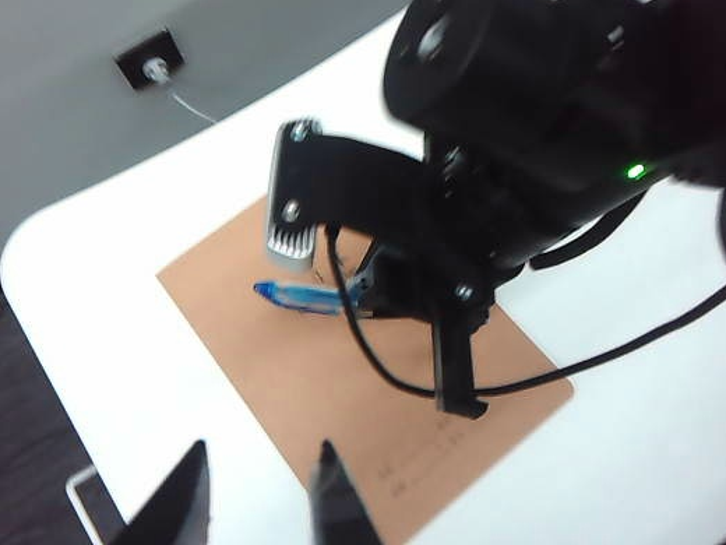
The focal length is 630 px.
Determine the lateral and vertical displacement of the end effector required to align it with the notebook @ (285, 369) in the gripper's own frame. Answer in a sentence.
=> Aligning the claw with the notebook @ (285, 369) in the tool frame takes 20 mm left and 233 mm down.
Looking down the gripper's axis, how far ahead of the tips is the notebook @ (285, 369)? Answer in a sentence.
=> Measured along the approach axis, the fingertips are short of the notebook @ (285, 369) by 270 mm.
